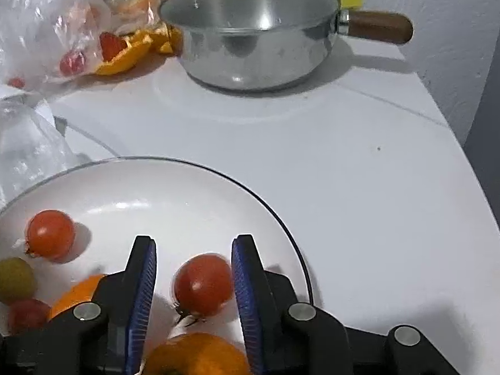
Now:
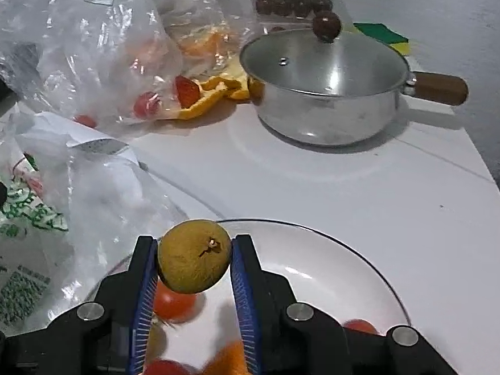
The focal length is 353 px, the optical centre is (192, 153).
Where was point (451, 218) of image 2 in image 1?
[390, 161]
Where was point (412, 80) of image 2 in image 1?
[345, 17]
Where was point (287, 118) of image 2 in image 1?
[207, 62]
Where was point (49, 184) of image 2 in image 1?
out of view
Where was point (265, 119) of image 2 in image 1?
[188, 67]
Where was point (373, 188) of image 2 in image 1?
[298, 130]
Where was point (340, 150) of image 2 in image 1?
[266, 94]
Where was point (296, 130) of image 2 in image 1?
[220, 75]
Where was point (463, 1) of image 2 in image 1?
out of view
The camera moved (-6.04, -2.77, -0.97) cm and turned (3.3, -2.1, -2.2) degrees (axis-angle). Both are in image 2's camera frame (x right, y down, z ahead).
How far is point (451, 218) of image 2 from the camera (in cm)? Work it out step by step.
Match in image 1: (390, 161)
Lens distortion: too large to triangulate
Depth ≈ 21.7 cm
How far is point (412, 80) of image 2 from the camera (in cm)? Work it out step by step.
Match in image 1: (345, 17)
Lens distortion: too large to triangulate
Depth ≈ 27.6 cm
